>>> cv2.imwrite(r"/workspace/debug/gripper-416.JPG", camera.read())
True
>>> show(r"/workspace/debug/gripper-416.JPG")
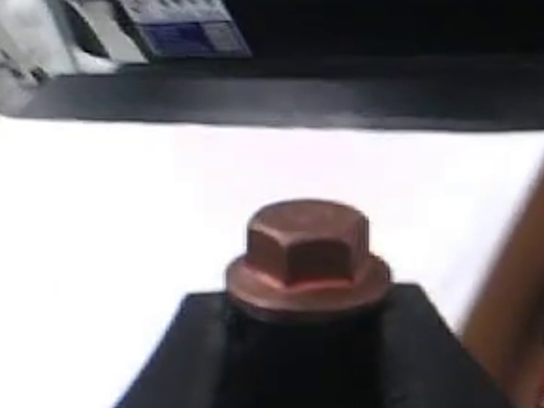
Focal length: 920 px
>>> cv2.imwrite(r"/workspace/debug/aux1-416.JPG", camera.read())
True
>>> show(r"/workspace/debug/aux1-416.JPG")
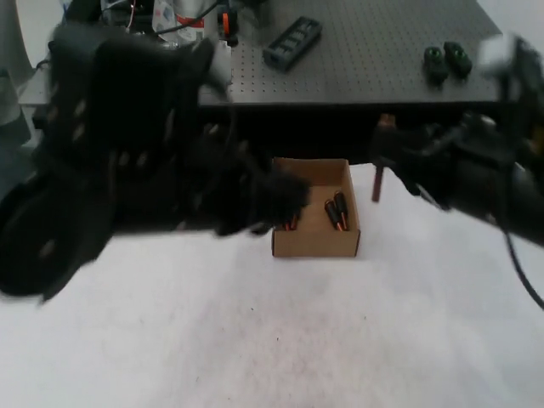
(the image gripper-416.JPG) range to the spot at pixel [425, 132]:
573 millimeters
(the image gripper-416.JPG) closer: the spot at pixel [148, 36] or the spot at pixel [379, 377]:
the spot at pixel [379, 377]
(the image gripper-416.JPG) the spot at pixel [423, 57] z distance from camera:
637 millimeters
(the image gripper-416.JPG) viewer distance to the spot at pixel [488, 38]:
621 millimeters
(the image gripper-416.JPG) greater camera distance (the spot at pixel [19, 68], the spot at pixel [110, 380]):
the spot at pixel [19, 68]
